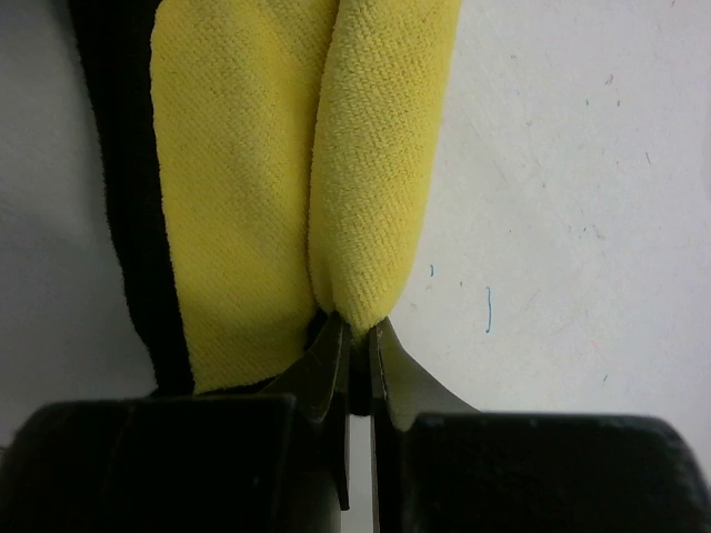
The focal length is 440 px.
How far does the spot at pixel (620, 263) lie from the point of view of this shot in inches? 10.5 in
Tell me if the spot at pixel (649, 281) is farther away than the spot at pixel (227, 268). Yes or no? yes
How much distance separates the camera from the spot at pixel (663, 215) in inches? 11.1 in
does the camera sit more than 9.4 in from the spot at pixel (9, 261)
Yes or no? no
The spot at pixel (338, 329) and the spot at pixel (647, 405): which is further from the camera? the spot at pixel (647, 405)
